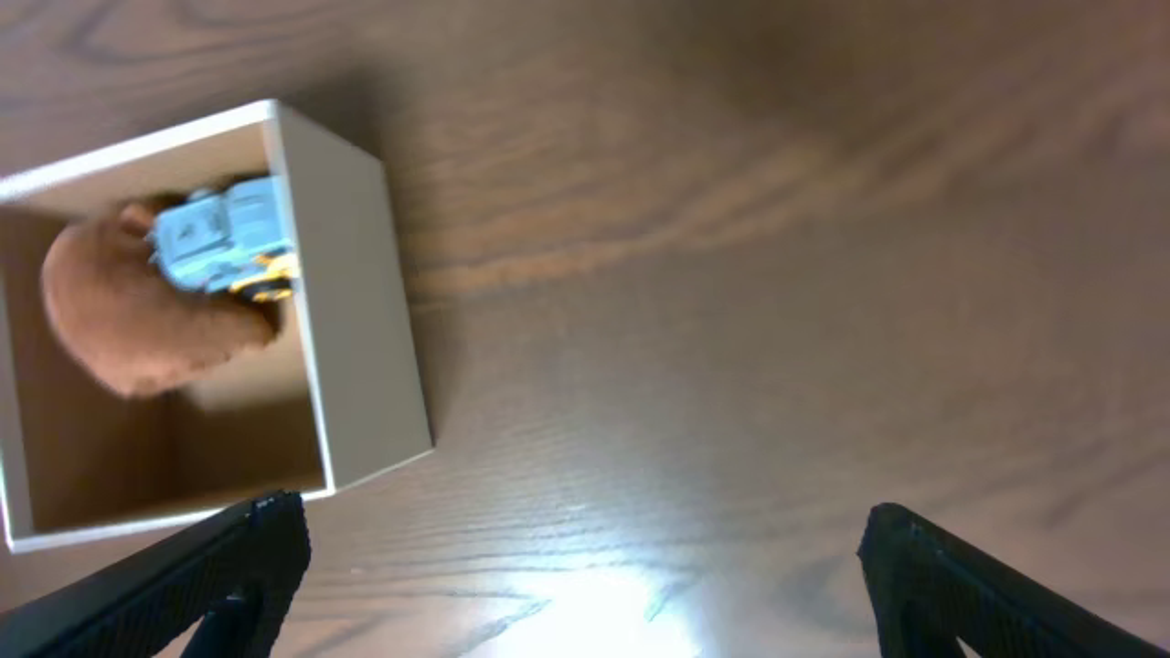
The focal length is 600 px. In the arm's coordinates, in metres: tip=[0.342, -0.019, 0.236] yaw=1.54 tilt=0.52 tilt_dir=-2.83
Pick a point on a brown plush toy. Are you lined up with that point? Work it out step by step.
Brown plush toy: at (148, 331)
Where the gripper would land: (662, 414)
Gap right in the picture ~ -0.269 m
Gap up in the picture ~ 0.044 m
Picture right, in the arm's axes = (cos(yaw), sin(yaw)) = (cos(1.54), sin(1.54)) = (0.031, 1.000)
Picture up, in the arm's axes = (-sin(yaw), cos(yaw)) = (-1.000, 0.031)
Move = gap right * picture right + gap up * picture up = -0.269 * (0.031, 1.000) + 0.044 * (-1.000, 0.031) = (-0.052, -0.268) m
Target = tip + move = (0.342, -0.019) + (-0.052, -0.268) = (0.290, -0.287) m
Length of the move = sqrt((-0.052)**2 + (-0.268)**2) = 0.273 m
Lined up (within 0.02 m)? 0.273 >= 0.02, so no
